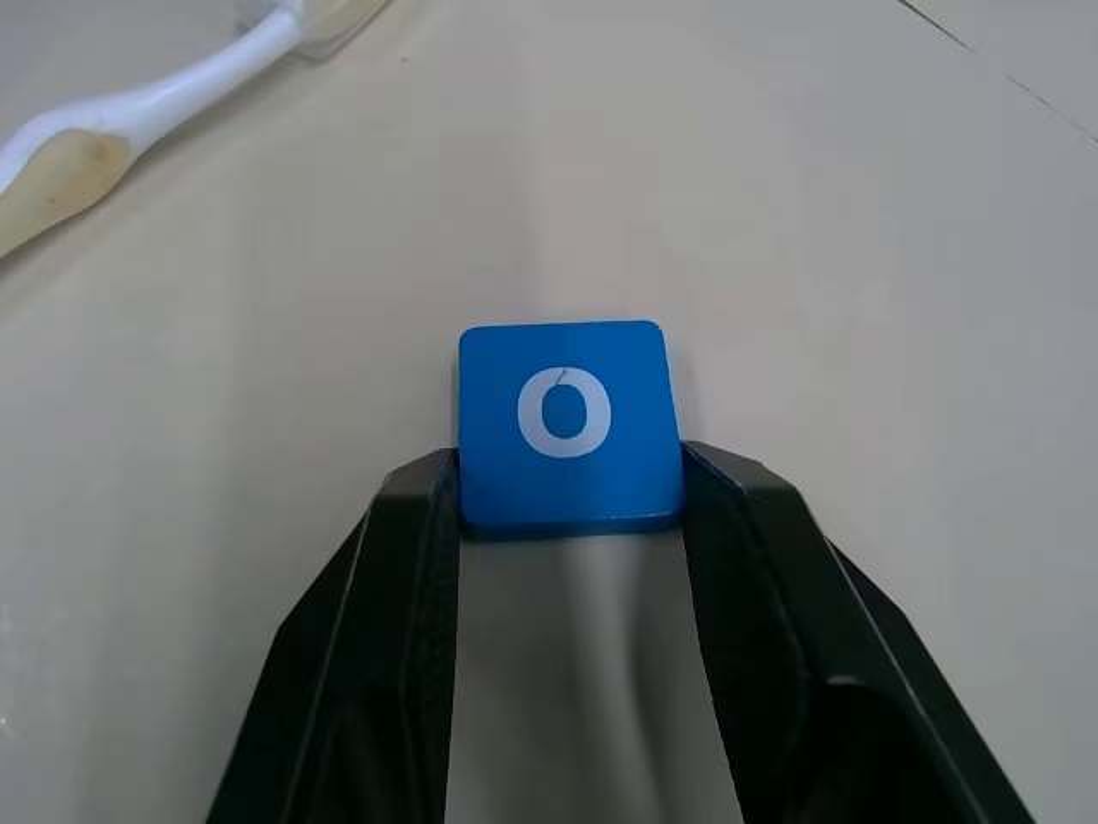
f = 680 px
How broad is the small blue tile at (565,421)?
0.031 m

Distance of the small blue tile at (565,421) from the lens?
0.097 m

